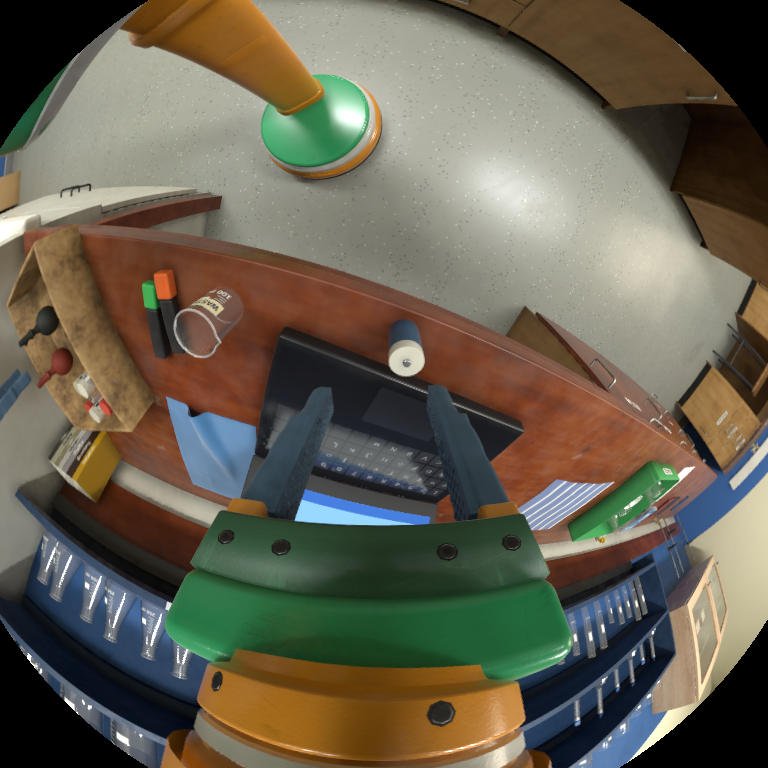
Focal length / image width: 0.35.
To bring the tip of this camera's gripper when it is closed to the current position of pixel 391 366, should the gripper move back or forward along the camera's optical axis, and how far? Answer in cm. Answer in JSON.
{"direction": "forward", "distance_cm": 8.3}

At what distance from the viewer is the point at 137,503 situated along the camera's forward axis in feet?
1.576

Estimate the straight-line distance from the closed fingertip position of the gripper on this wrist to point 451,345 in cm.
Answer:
16.5

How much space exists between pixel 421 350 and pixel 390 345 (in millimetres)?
31

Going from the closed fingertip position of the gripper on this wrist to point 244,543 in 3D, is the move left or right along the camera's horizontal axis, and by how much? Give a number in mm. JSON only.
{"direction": "left", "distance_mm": 30}

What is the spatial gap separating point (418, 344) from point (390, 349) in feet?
0.087

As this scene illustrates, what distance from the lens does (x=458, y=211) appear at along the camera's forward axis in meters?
0.884

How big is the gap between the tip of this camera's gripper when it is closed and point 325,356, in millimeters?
137

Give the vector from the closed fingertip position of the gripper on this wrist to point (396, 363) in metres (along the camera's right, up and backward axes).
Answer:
(0.014, 0.028, -0.081)

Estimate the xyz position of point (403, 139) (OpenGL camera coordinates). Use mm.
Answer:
(71, 895, -708)

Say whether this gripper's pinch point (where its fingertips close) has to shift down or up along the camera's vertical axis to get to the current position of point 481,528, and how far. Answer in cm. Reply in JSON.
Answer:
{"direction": "down", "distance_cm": 2.5}

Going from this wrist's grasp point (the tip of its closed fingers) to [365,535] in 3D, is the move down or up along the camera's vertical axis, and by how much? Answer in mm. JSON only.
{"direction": "down", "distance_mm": 26}

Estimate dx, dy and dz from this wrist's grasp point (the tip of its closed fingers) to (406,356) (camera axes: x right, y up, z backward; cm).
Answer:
(2.3, 3.4, -7.6)

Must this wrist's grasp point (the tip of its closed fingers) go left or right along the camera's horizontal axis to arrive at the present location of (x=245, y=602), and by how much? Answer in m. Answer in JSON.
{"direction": "left", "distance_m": 0.024}

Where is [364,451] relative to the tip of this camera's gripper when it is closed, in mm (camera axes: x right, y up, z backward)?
(-26, -90, -220)

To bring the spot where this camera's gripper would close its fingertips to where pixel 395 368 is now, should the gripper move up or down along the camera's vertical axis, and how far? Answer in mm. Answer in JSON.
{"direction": "up", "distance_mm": 23}

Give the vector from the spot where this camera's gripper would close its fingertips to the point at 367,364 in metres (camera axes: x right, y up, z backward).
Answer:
(-0.016, 0.030, -0.132)

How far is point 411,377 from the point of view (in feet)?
1.056

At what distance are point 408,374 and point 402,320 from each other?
63 mm

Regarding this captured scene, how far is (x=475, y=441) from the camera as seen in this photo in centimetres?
10.5
